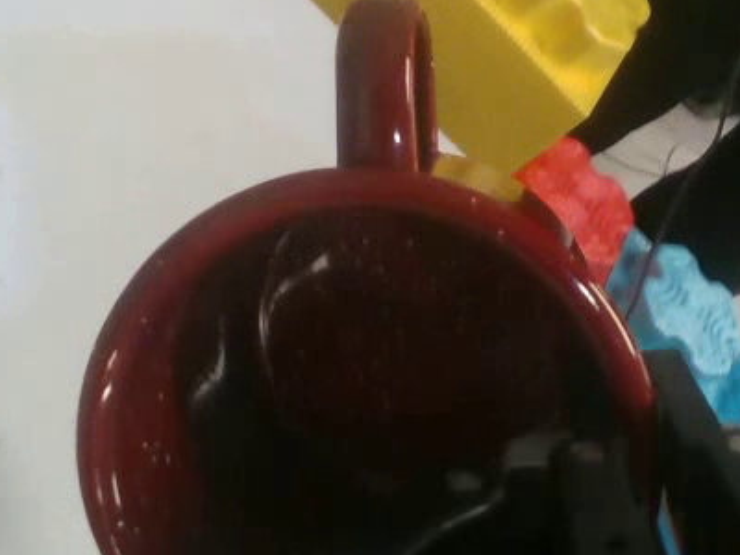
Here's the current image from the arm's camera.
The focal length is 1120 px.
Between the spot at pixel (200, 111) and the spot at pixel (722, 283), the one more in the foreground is the spot at pixel (200, 111).
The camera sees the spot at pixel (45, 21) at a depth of 49 centimeters.
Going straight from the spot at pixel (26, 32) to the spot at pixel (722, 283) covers 79 centimeters.
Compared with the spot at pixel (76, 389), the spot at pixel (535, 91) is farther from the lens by 44 centimeters.
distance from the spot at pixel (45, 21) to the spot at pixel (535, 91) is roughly 47 centimeters
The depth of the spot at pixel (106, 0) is 51 centimeters.
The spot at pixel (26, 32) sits 48 centimeters from the camera.
